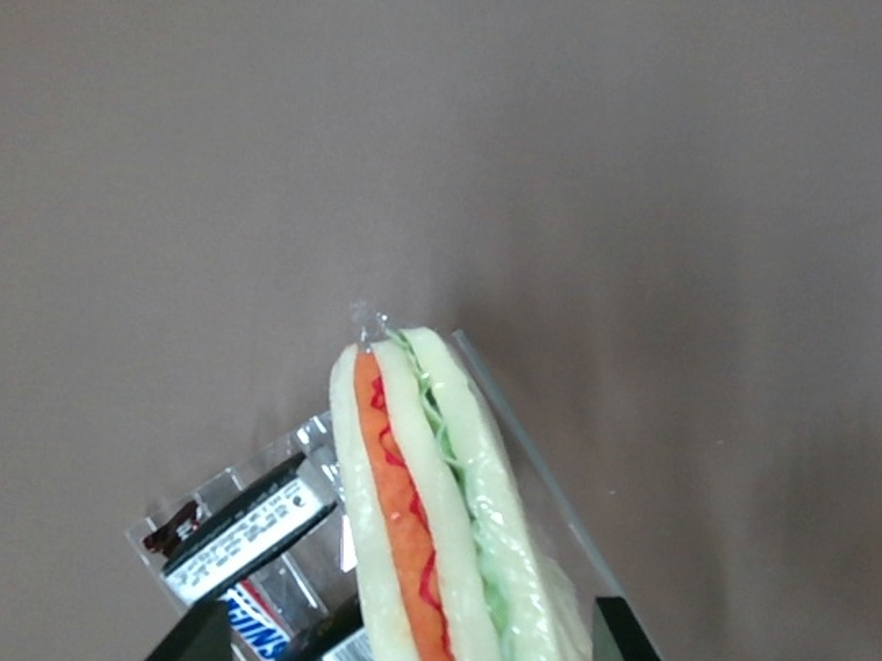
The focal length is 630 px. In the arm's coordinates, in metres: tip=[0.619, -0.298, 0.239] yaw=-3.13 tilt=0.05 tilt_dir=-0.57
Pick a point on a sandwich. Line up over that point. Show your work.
Sandwich: pixel (480, 645)
Going straight down, the gripper lands at: (427, 563)
Offset right in the picture ~ 0.015 m
Offset up in the picture ~ -0.015 m
Picture right, in the arm's axes = (cos(yaw), sin(yaw)) = (cos(-3.13), sin(-3.13)) = (-1.000, -0.012)
Picture up, in the arm's axes = (-sin(yaw), cos(yaw)) = (0.012, -1.000)
Move = offset right * picture right + offset up * picture up = 0.015 * (-1.000, -0.012) + (-0.015) * (0.012, -1.000) = (-0.015, 0.015) m
Goal = tip + move = (0.619, -0.298) + (-0.015, 0.015) = (0.604, -0.283) m
Distance to move = sqrt((-0.015)**2 + 0.015**2) = 0.021 m
Lined up to begin with (within 0.02 m)? 0.021 >= 0.02, so no
